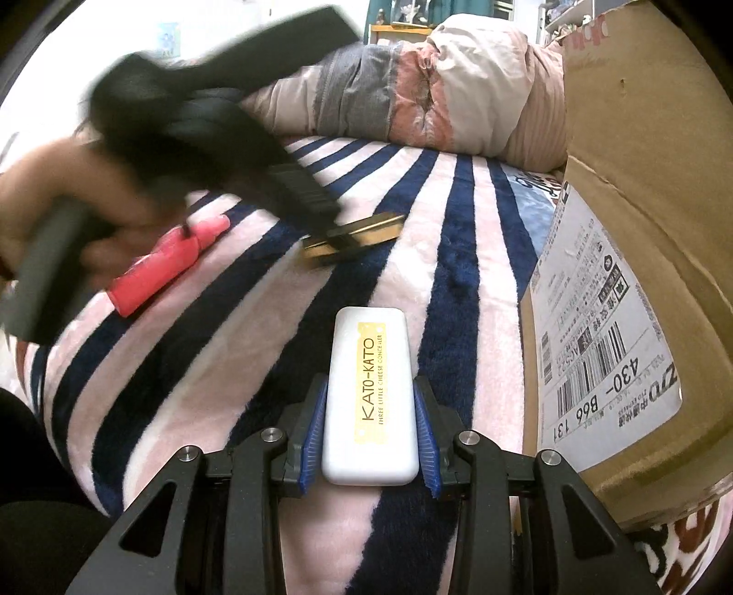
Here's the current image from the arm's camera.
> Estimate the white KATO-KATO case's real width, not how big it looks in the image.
3.4cm
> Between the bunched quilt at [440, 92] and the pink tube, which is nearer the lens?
The pink tube
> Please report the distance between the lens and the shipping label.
6.8cm
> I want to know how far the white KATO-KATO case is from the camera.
10.6cm
